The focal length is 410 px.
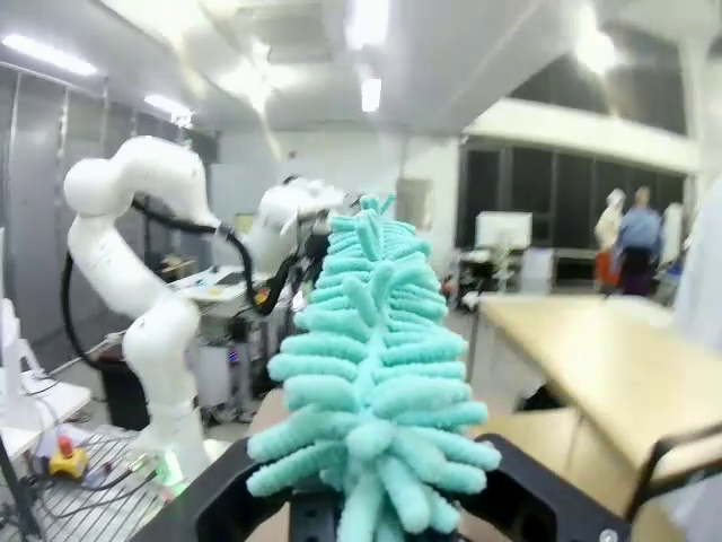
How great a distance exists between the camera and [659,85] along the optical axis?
470.8 centimetres

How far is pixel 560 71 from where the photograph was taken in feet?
17.724

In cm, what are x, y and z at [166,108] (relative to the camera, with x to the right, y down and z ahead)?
(-237.6, -209.9, 425.1)

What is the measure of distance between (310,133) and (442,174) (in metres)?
2.179

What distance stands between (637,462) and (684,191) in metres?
7.786

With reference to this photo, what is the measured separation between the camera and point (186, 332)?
76.3 centimetres

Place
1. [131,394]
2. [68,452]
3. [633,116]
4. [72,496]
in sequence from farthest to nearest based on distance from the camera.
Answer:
[633,116] > [131,394] > [68,452] > [72,496]

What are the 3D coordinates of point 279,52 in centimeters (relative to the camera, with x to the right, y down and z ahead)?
(-73.6, -204.4, 318.8)

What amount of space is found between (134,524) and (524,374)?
128.15 inches

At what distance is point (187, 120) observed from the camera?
15.712 ft

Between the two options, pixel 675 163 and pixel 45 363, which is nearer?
pixel 45 363

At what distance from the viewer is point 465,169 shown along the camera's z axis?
6.398 meters

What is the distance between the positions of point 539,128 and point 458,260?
109.08 inches

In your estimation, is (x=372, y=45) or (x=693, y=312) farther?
(x=372, y=45)

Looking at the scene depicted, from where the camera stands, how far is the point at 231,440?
7.026 feet

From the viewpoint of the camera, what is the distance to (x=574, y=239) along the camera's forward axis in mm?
6543

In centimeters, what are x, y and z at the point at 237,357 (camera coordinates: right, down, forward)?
(-76.3, 46.5, 239.4)

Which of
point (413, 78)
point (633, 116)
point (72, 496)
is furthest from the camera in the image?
point (633, 116)

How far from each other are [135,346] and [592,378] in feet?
2.384

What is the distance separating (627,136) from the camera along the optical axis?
18.013ft

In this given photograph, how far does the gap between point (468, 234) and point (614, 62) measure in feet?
12.656

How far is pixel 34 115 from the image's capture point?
2.445m

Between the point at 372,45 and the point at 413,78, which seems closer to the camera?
the point at 372,45
